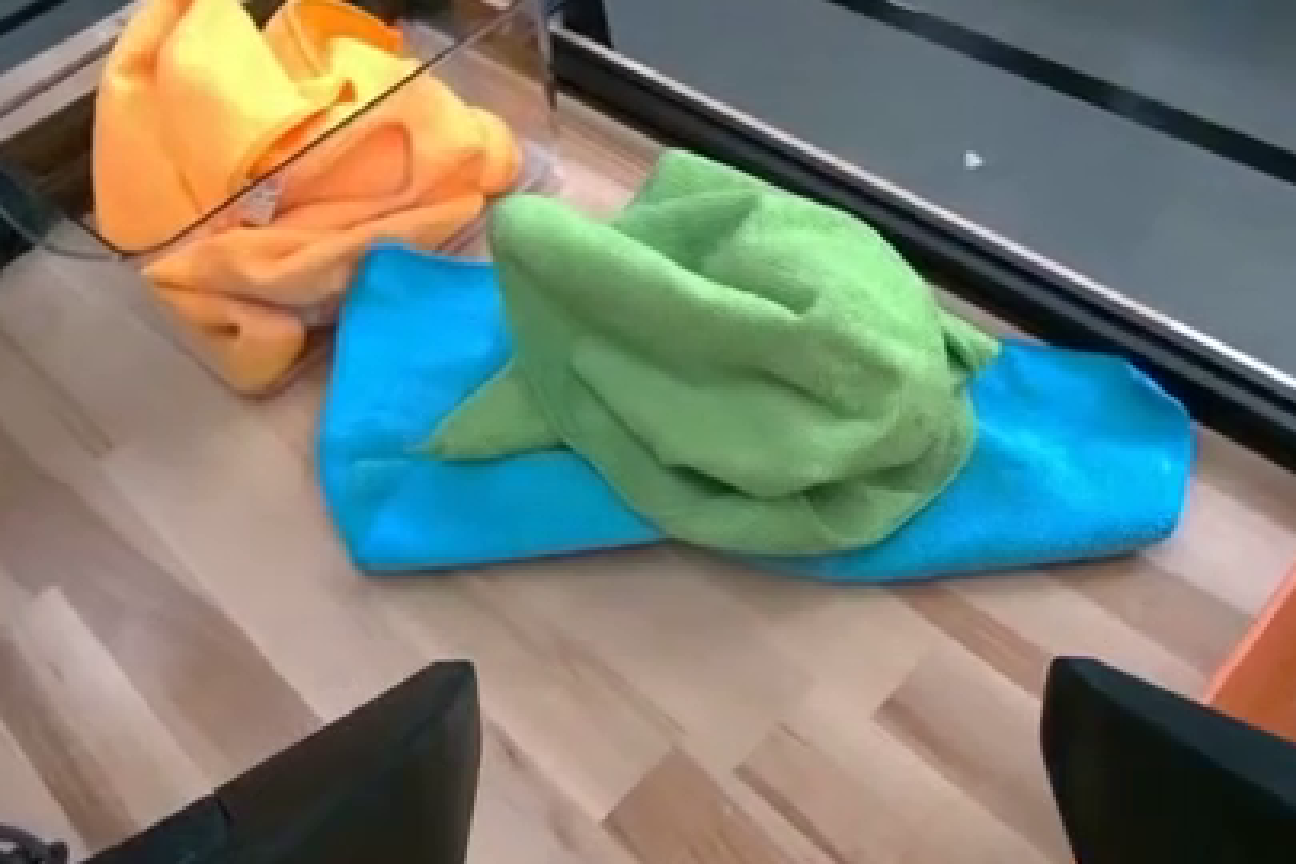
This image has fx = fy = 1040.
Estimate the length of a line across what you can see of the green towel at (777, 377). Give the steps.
Actual size ≈ 19.2 cm
Edge pixels: (501, 283), (971, 444)
Size in the image = √((971 − 501)² + (444 − 283)²) = 497 px
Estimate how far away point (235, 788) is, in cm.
7.6
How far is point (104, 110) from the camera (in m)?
0.462
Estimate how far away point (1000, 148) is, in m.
1.872
